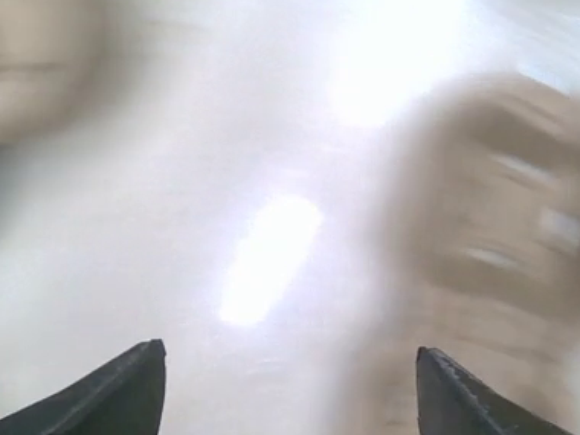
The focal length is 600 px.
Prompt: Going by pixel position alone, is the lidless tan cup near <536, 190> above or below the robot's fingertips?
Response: In the picture, the lidless tan cup near <536, 190> is above the robot's fingertips.

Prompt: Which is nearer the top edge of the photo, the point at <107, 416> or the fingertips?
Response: The fingertips are nearer the top of the photo than the point at <107, 416>.

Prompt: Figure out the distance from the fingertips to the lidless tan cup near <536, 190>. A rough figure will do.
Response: 18 centimetres from the fingertips.

